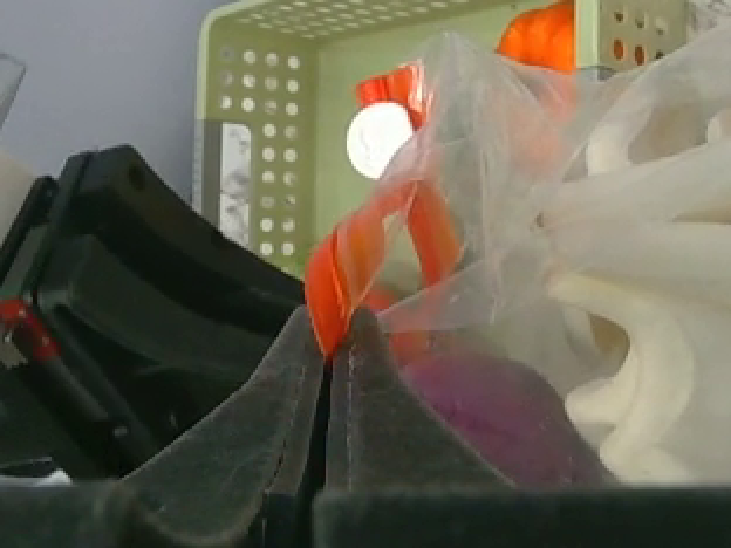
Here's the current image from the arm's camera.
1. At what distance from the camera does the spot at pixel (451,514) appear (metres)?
0.034 metres
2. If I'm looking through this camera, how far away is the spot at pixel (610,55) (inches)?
13.0 inches
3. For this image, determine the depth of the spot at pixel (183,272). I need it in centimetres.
26.5 centimetres
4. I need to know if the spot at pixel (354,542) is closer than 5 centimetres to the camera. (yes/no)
Yes
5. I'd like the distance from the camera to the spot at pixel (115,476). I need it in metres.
0.262 metres
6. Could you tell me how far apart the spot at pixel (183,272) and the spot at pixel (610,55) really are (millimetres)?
175 millimetres
